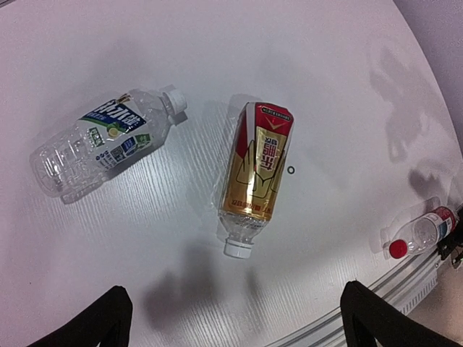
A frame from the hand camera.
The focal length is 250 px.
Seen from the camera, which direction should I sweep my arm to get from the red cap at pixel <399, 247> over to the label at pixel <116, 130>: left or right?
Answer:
left
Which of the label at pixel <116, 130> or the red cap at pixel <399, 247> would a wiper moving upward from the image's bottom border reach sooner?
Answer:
the red cap
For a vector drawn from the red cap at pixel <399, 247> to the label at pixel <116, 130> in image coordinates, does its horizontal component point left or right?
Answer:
left
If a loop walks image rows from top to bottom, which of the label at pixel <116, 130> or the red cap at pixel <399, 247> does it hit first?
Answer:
the label
